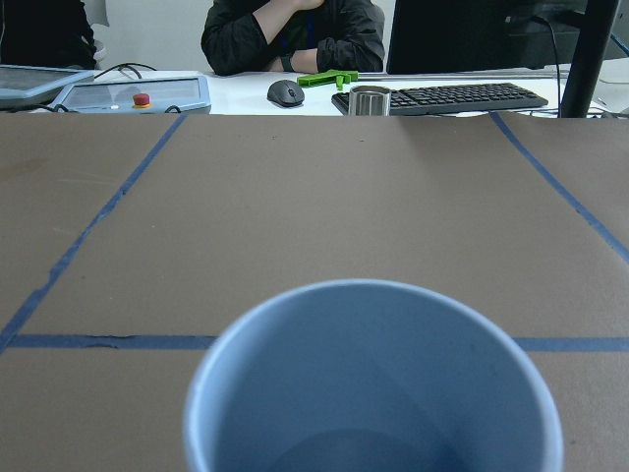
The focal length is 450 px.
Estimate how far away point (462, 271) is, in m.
0.310
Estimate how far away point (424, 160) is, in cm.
47.3
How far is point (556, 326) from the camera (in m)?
0.266
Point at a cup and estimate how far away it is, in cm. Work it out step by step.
Location: (368, 98)
Endpoints: (349, 100), (389, 100)
Size in pixels = 389 − 349 = 40 px
Physical size ≈ 5.5 cm
Depth = focal length × physical size / size in pixels = 450 × 5.5 / 40 = 61.9 cm
